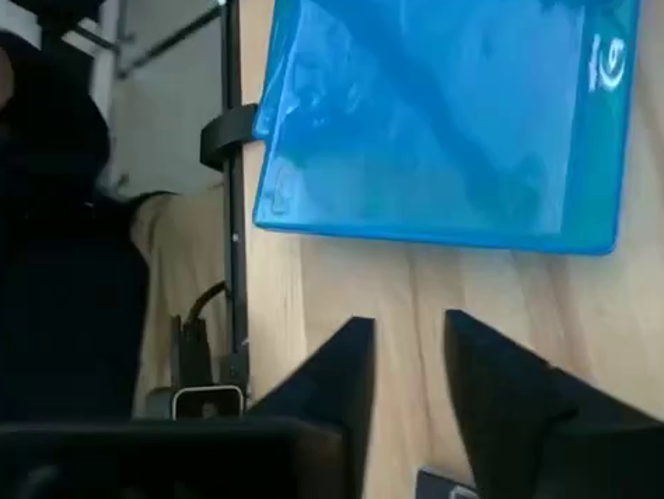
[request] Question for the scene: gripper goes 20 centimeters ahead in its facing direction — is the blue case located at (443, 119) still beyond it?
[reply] no
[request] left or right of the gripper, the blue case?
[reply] right
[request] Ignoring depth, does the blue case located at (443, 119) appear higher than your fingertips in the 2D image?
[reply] yes
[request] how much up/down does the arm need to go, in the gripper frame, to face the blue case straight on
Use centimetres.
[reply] up: 4.0
